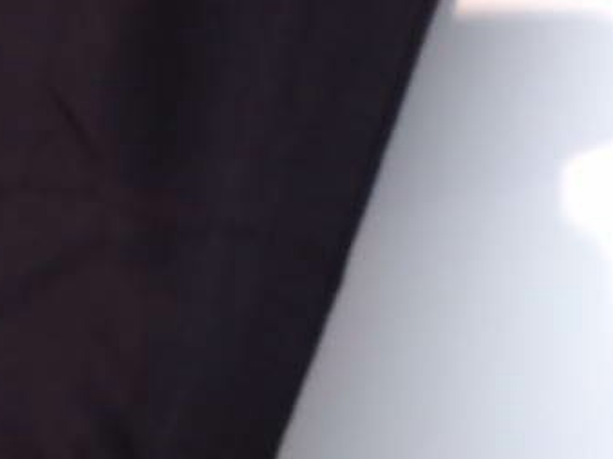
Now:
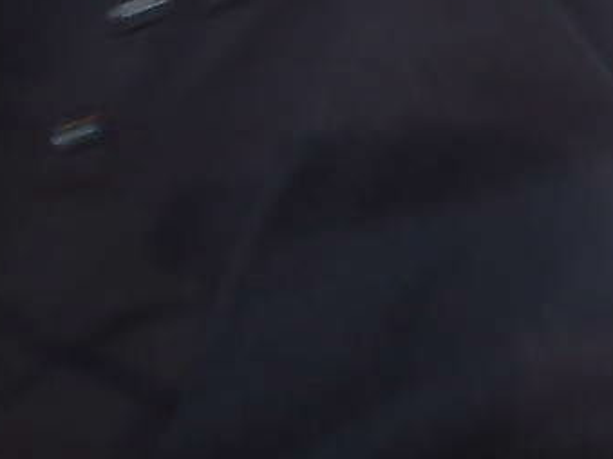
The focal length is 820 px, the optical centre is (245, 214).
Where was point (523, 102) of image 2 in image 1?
out of view
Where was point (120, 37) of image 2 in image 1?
out of view
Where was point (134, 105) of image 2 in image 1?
out of view
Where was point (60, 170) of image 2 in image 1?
out of view
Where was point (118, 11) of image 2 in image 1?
out of view
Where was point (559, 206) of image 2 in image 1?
out of view
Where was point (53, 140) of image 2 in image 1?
out of view
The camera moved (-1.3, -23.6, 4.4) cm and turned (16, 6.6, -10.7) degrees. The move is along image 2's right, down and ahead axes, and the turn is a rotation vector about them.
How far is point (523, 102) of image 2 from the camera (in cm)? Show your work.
Same point in image 1: out of view, so can't triangulate
Depth ≈ 21.5 cm
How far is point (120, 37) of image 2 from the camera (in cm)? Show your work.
Same point in image 1: out of view, so can't triangulate
Depth ≈ 28.7 cm
